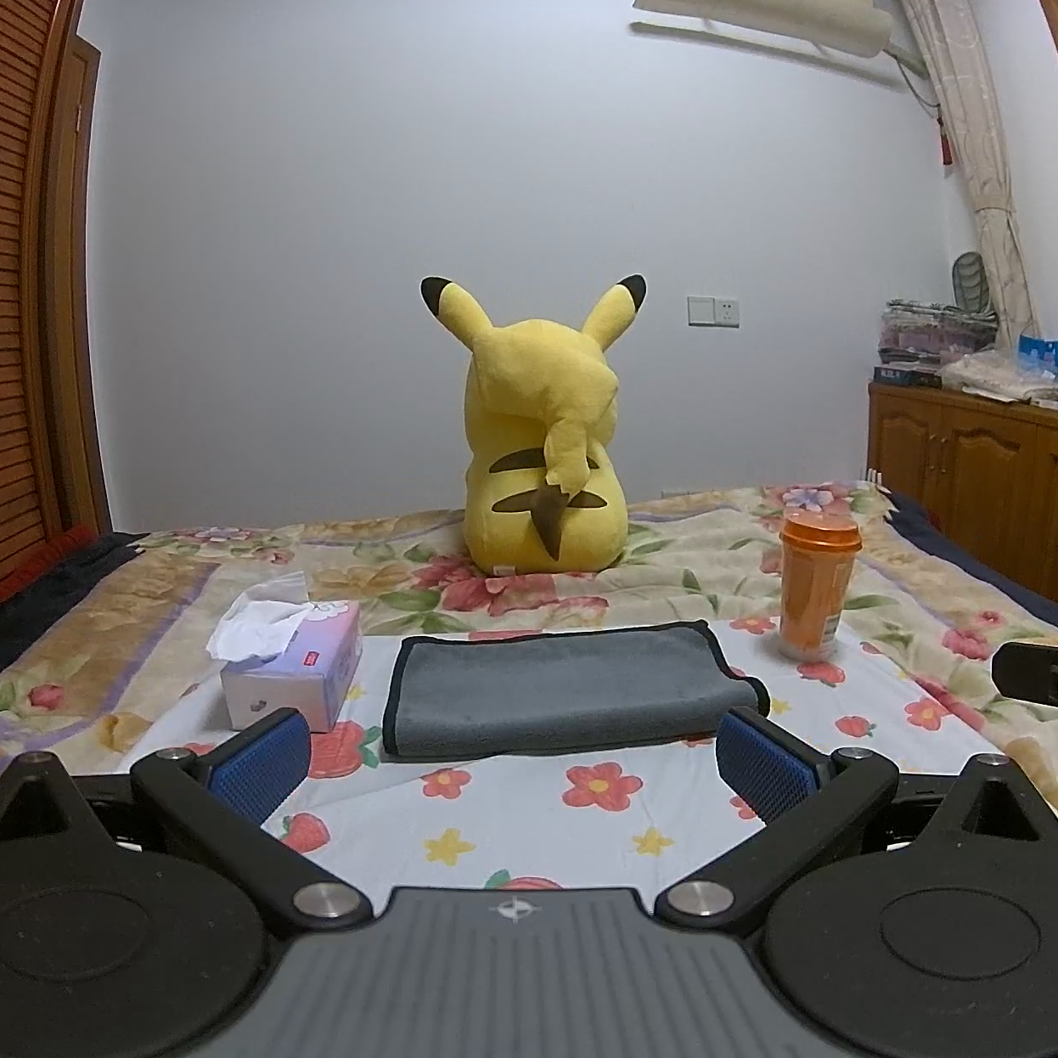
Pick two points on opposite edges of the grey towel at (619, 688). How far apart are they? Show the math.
True span ≈ 29.6 cm
Edges: (388, 701), (756, 681)
Span in the image = √((756 - 388)² + (701 - 681)²) = 369 px
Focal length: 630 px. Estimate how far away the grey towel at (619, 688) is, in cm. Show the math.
Depth = focal length × true span / span in the image = 630 × 29.6 / 369 = 50.5 cm
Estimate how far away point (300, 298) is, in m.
1.630
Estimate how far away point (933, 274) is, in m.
1.697
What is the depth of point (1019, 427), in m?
1.166
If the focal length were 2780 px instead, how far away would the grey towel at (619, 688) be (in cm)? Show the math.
Depth = focal length × true span / span in the image = 2780 × 29.6 / 369 = 223.0 cm
